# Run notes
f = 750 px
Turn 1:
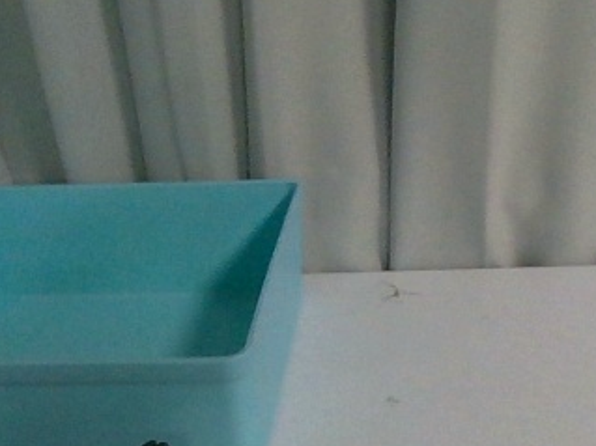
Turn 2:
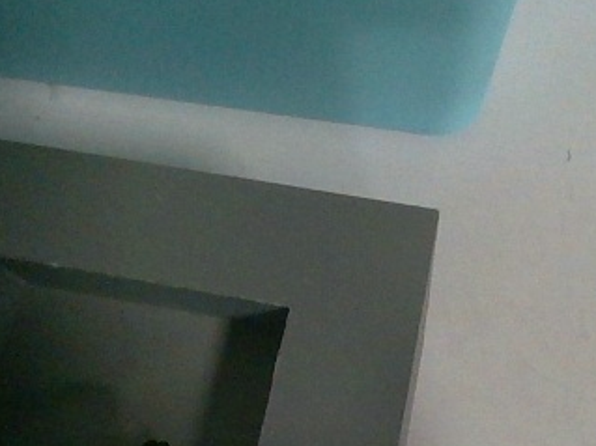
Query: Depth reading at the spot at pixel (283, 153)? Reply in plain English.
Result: Around 0.23 m.
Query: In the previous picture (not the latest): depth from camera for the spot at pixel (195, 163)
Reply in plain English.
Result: Maybe 0.62 m.
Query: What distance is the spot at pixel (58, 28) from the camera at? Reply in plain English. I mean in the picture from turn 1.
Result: It's 0.57 m away.
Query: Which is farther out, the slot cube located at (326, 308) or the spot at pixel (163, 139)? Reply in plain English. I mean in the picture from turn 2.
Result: The spot at pixel (163, 139), it's more distant.
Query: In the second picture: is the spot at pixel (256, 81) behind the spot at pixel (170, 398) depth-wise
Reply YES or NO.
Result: YES
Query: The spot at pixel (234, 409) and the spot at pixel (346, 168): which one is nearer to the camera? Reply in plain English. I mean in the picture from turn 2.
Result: The spot at pixel (234, 409) is nearer the lens.
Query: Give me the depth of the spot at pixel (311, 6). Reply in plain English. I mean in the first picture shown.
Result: About 0.56 m from the camera.
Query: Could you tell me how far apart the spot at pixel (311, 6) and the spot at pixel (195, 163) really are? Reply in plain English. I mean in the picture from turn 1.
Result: Around 0.16 m, point to point.
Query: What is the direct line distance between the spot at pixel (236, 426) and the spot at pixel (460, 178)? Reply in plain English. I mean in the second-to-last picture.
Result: Just about 0.29 m.
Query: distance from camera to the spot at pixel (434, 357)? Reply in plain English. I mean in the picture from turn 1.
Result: 0.55 m from the camera.
